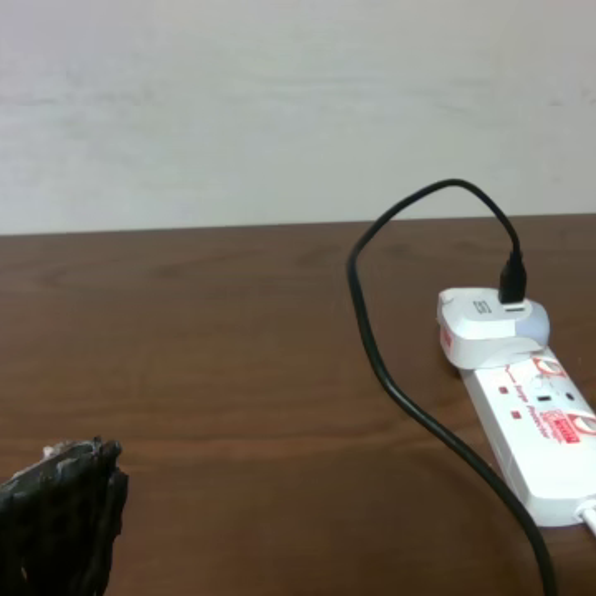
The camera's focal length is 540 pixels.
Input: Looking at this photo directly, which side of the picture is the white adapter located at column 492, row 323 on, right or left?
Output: Right.
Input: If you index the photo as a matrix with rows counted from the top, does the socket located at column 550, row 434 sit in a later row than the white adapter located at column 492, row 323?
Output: Yes.
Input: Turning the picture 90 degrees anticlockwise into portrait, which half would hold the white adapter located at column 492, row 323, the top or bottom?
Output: Top.
